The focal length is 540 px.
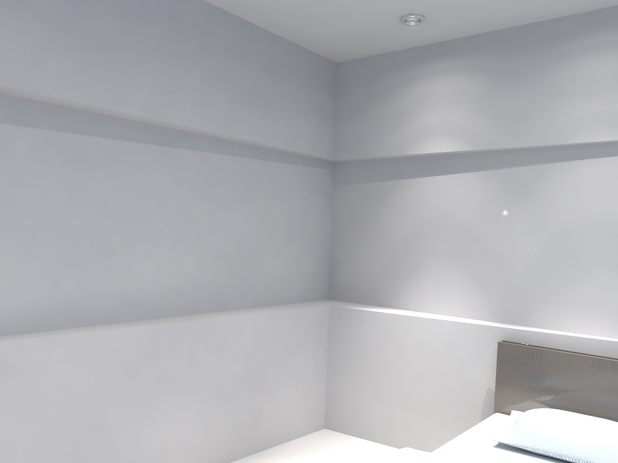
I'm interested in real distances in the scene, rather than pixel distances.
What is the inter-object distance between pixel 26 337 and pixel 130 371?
0.55 metres

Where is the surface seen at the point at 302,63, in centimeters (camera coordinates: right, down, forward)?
(-5, -120, 381)

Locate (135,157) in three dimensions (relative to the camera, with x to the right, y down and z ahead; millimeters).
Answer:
(-948, -407, 2925)

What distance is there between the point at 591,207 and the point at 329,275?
1955mm

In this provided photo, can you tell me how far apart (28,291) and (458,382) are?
2.51 m

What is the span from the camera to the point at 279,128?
11.9 ft

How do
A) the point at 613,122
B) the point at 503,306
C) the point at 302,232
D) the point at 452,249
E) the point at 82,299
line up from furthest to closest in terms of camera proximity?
the point at 302,232 → the point at 452,249 → the point at 503,306 → the point at 613,122 → the point at 82,299

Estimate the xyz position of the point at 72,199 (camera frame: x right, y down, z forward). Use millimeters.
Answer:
(-1178, -161, 2662)

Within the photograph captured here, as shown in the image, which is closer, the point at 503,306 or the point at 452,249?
the point at 503,306

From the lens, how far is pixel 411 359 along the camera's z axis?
11.7 feet

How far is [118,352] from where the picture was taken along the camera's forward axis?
273 centimetres

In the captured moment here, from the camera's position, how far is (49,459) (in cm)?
249

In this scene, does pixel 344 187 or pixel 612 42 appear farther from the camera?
pixel 344 187

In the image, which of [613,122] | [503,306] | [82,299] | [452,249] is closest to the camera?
[82,299]

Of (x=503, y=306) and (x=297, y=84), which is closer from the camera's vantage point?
(x=503, y=306)

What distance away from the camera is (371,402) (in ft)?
12.2

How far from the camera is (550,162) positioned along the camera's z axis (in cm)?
322

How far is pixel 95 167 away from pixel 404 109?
2.11 m

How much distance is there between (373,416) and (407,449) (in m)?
1.43

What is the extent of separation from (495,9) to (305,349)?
8.09 ft

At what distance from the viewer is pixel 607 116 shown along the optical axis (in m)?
2.98

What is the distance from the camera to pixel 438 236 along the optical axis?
367 cm

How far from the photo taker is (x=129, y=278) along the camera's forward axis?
2.92m
